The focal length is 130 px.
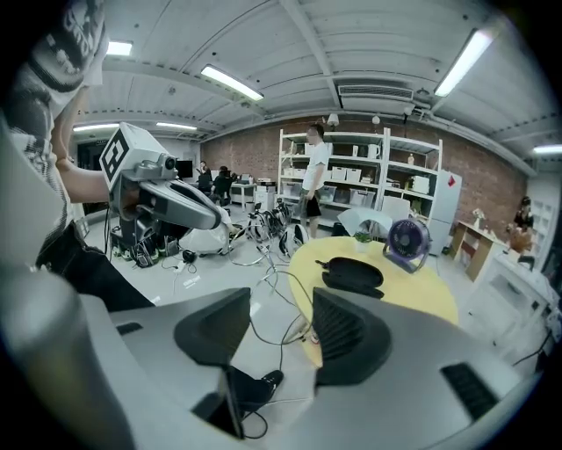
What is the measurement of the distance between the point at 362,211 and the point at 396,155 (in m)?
1.731

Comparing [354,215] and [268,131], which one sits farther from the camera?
[268,131]

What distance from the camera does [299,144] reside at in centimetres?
265.1

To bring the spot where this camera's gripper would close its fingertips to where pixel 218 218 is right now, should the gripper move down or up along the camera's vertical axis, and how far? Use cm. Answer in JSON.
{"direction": "up", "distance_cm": 5.8}

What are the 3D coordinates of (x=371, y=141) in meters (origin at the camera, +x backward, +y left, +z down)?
(-1.850, -1.610, -1.428)

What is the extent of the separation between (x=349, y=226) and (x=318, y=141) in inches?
44.86

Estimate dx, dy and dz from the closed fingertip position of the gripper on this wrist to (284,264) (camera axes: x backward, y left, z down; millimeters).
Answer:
(-1425, -48, 460)

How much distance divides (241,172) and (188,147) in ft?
9.498

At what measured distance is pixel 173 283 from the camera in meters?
1.056

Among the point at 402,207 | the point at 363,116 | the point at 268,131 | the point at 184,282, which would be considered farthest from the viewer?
the point at 268,131

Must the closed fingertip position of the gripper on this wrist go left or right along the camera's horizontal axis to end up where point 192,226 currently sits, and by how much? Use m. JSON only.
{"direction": "left", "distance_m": 0.102}

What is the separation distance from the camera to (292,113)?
268.7 cm

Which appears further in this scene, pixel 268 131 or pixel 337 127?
pixel 268 131

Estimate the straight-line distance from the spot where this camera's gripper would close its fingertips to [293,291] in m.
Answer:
0.245

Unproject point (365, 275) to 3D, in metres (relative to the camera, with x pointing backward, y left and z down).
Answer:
(-0.332, -0.248, 0.157)

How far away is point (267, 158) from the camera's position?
3427mm

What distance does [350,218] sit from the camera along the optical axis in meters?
1.509

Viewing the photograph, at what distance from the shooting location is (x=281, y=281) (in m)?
1.297

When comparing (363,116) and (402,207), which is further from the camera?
(363,116)

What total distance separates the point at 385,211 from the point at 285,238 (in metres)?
1.628

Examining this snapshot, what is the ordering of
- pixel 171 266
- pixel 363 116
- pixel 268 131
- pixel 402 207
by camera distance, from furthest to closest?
pixel 268 131 > pixel 363 116 > pixel 402 207 > pixel 171 266

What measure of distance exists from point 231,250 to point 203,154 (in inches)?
203.18

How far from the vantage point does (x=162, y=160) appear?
0.473ft

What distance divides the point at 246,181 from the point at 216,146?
232.3cm

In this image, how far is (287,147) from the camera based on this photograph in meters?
2.801

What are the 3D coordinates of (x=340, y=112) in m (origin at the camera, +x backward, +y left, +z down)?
(-2.141, -1.236, -2.280)

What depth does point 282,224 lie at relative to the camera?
7.825 ft
